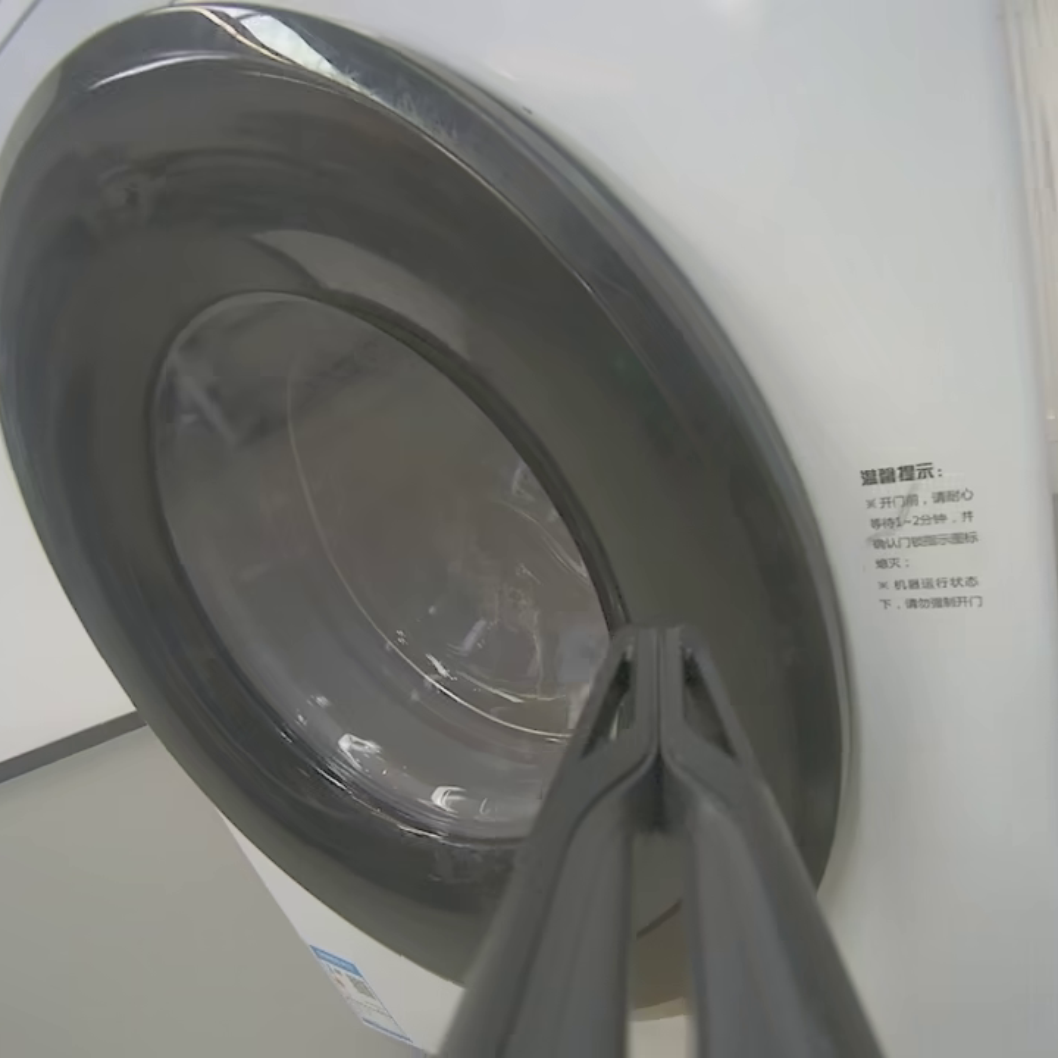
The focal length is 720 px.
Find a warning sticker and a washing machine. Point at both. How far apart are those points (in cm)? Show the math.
Warning sticker: at (920, 519), depth ≈ 20.8 cm
Washing machine: at (490, 306), depth ≈ 22.1 cm
Offset across the image ≈ 14.3 cm
Depth offset = 22.1 - 20.8 = 1.3 cm
Distance = √(offset across the image² + depth offset²) = √(14.3² + 1.3²) = 14.4 cm
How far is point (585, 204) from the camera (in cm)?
19.0
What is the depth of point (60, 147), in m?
0.272
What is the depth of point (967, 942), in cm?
27.3
